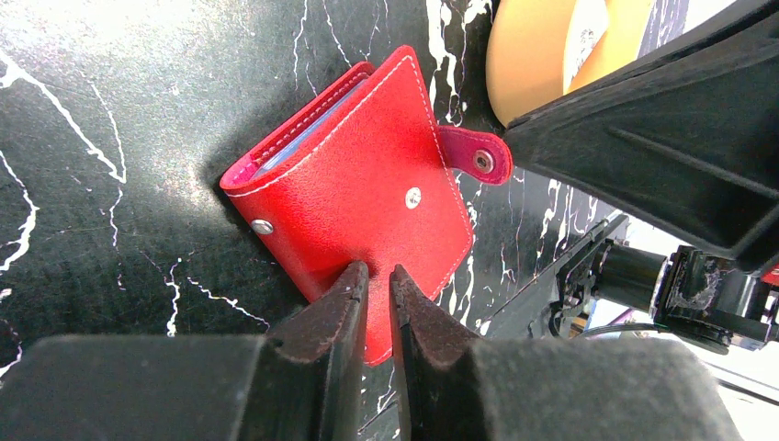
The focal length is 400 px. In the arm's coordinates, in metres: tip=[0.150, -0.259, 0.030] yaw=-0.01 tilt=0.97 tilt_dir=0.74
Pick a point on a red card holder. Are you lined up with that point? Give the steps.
Red card holder: at (358, 201)
Going straight down, the gripper lands at: (371, 269)
Error right in the image ≈ -0.009 m
Error up in the image ≈ 0.029 m
Image right, in the arm's axes = (cos(yaw), sin(yaw)) = (cos(-0.01), sin(-0.01)) = (1.000, -0.010)
Image up, in the arm's axes = (-sin(yaw), cos(yaw)) = (0.010, 1.000)
Move = error right · image right + error up · image up = -0.009 · (1.000, -0.010) + 0.029 · (0.010, 1.000) = (-0.009, 0.029) m
New position = tip + move = (0.150, -0.259) + (-0.009, 0.029) = (0.141, -0.230) m
Distance to move = √((-0.009)² + 0.029²) = 0.030 m
Lined up (within 0.02 m)? 0.030 ≥ 0.02, so no
